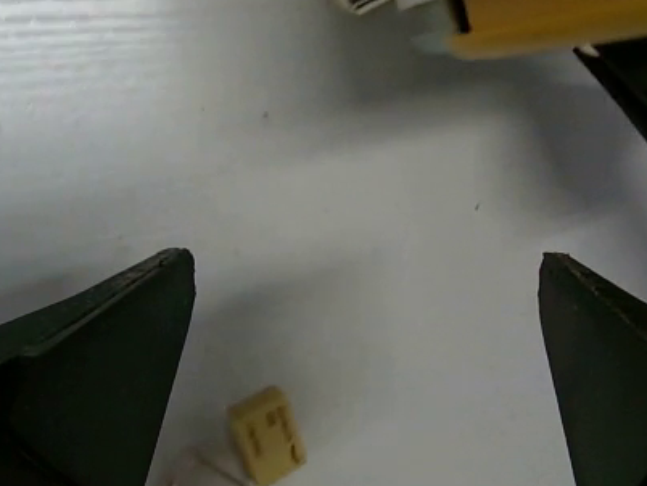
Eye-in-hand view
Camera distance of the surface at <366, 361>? 28.3 cm
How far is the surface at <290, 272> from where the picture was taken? 25.9 cm
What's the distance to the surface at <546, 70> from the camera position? 30.8 cm
